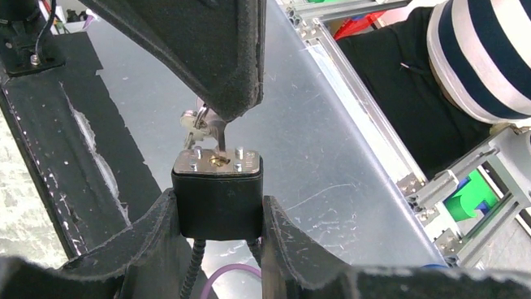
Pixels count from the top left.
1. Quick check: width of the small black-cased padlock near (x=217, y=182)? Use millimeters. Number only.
32
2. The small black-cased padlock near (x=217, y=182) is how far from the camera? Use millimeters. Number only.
124
